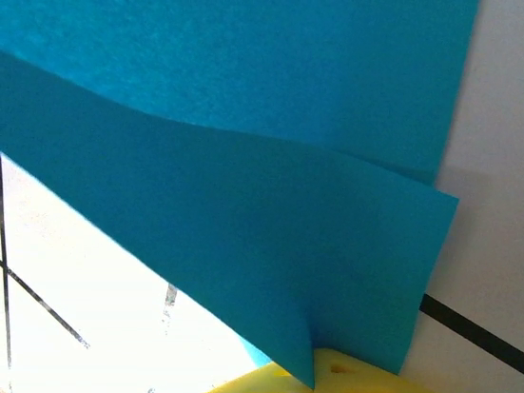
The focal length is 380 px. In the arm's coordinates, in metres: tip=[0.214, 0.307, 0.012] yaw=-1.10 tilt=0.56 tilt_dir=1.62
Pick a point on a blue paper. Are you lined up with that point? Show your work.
Blue paper: at (307, 245)
Going straight down, the gripper lands at: (316, 367)
Offset right in the image ≈ 0.000 m
Offset up in the image ≈ 0.034 m
Image right, in the arm's axes = (cos(yaw), sin(yaw)) = (cos(-1.10), sin(-1.10)) = (0.454, -0.891)
Image up, in the arm's axes = (-sin(yaw), cos(yaw)) = (0.891, 0.454)
Move = offset right · image right + offset up · image up = 0.000 · (0.454, -0.891) + 0.034 · (0.891, 0.454) = (0.030, 0.015) m
Goal = tip + move = (0.214, 0.307) + (0.030, 0.015) = (0.244, 0.322) m
Length of the move = √(0.030² + 0.015²) = 0.034 m
Lined up (within 0.02 m)? 0.034 ≥ 0.02, so no
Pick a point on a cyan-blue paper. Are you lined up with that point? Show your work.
Cyan-blue paper: at (216, 127)
Going straight down, the gripper lands at: (316, 367)
Offset right in the image ≈ -0.022 m
Offset up in the image ≈ 0.058 m
Image right, in the arm's axes = (cos(yaw), sin(yaw)) = (cos(-1.10), sin(-1.10)) = (0.454, -0.891)
Image up, in the arm's axes = (-sin(yaw), cos(yaw)) = (0.891, 0.454)
Move = offset right · image right + offset up · image up = -0.022 · (0.454, -0.891) + 0.058 · (0.891, 0.454) = (0.042, 0.046) m
Goal = tip + move = (0.214, 0.307) + (0.042, 0.046) = (0.256, 0.353) m
Length of the move = √(0.042² + 0.046²) = 0.062 m
Lined up (within 0.02 m)? 0.062 ≥ 0.02, so no
